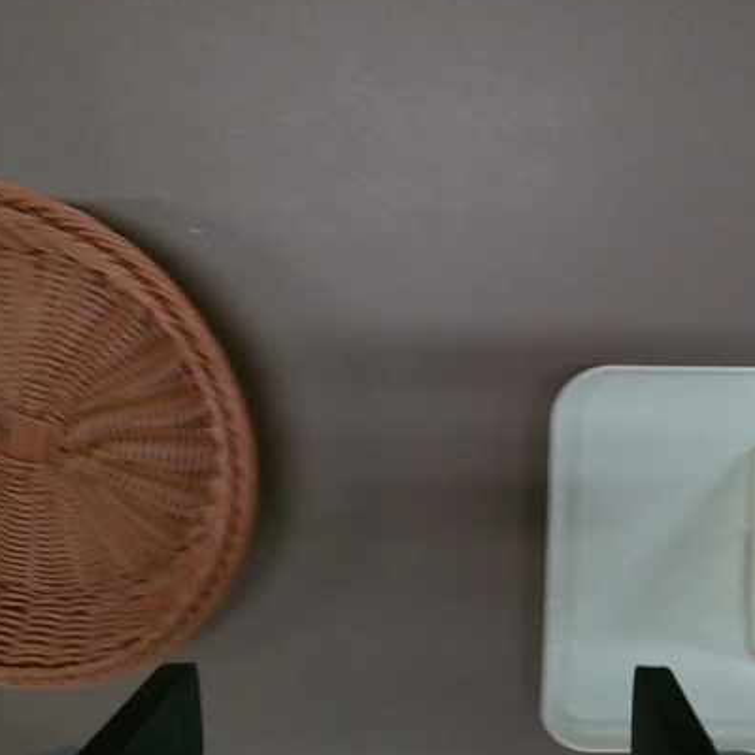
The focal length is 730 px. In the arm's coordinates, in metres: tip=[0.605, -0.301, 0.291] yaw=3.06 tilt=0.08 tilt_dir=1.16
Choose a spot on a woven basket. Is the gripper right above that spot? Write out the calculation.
Woven basket: pixel (63, 470)
Going straight down, the gripper lands at: (466, 409)
Error right in the picture ≈ -0.246 m
Error up in the picture ≈ -0.032 m
Picture right, in the arm's axes = (cos(yaw), sin(yaw)) = (cos(3.06), sin(3.06)) = (-0.997, 0.082)
Picture up, in the arm's axes = (-sin(yaw), cos(yaw)) = (-0.082, -0.997)
Move = error right × picture right + error up × picture up = -0.246 × (-0.997, 0.082) + (-0.032) × (-0.082, -0.997) = (0.248, 0.012) m
Target = tip + move = (0.605, -0.301) + (0.248, 0.012) = (0.853, -0.289) m
Distance to move = √(0.248² + 0.012²) = 0.248 m
Lined up (within 0.02 m)? 0.248 ≥ 0.02, so no
